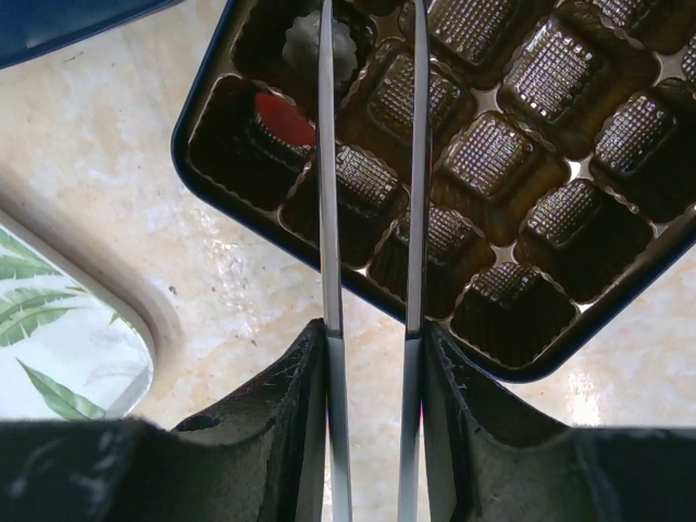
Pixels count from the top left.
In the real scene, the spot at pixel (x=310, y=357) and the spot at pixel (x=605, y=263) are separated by 6 in, point to point.
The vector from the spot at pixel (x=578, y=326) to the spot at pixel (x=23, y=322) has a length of 13 in.
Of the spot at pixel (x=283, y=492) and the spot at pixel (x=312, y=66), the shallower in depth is the spot at pixel (x=283, y=492).
